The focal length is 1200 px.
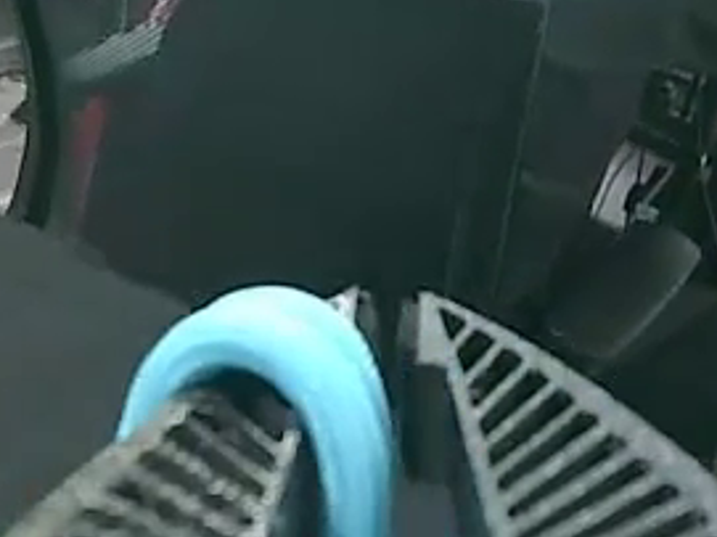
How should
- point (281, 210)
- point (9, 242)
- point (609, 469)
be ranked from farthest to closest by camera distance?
point (281, 210) → point (9, 242) → point (609, 469)

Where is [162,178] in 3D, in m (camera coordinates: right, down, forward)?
(-0.138, -0.064, 0.865)

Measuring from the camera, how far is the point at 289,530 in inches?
4.30

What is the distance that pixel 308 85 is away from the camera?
30.43 inches

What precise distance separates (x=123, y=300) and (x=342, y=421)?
490 millimetres

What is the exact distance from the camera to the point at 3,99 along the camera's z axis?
7.501 feet

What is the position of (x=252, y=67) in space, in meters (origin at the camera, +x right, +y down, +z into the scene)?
(-0.070, -0.131, 0.783)

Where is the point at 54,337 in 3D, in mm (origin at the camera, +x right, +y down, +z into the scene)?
(-135, 29, 563)

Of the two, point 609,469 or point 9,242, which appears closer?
point 609,469

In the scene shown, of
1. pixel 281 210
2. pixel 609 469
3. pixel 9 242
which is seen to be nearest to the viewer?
pixel 609 469

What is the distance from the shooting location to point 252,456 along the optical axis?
4.35 inches

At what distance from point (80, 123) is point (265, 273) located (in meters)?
0.173

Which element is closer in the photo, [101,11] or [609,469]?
[609,469]

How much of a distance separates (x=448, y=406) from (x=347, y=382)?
0.41 inches

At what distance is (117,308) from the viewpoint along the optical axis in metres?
0.589

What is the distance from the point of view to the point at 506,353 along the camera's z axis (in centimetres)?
12.3

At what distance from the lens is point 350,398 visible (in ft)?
0.385

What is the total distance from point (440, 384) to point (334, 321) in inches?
0.49

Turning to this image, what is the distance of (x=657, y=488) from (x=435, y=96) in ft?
2.142

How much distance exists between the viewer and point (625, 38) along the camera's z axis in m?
0.836

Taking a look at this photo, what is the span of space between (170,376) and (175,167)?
745 millimetres

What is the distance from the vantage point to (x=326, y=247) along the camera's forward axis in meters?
0.836
